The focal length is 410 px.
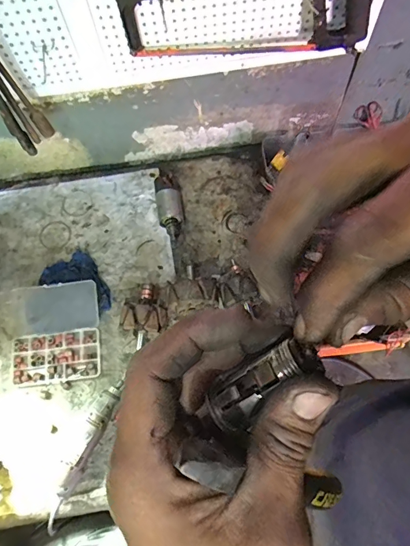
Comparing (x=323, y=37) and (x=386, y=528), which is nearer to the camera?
(x=386, y=528)

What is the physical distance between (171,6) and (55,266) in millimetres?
560

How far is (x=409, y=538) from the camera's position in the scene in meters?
0.237

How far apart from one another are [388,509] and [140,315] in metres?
0.559

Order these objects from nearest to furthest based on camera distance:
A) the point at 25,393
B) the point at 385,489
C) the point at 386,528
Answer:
the point at 386,528 < the point at 385,489 < the point at 25,393

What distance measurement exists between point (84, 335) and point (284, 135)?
2.270ft

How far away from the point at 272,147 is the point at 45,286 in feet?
2.161

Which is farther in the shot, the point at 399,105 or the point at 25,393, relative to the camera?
the point at 399,105

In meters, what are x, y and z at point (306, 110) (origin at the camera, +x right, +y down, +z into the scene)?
(0.249, -0.398, 0.998)

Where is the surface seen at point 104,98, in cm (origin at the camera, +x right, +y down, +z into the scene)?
(-20.3, -35.4, 85.1)

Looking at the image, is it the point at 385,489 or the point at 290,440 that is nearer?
the point at 290,440

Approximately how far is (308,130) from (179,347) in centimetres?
101.3

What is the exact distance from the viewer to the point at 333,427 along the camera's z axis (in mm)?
439

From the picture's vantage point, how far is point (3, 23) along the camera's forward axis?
2.095ft

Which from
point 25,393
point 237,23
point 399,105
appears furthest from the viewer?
point 399,105

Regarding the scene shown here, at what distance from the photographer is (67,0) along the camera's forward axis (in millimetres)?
622

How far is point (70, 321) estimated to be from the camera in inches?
33.80

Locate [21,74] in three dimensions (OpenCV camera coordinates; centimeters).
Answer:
(-31.5, -34.1, 72.3)

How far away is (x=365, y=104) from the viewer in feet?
3.211

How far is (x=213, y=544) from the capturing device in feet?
0.469

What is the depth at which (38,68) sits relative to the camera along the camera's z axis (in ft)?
2.362

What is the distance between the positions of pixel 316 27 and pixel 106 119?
1.534 ft

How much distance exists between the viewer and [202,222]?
936 mm
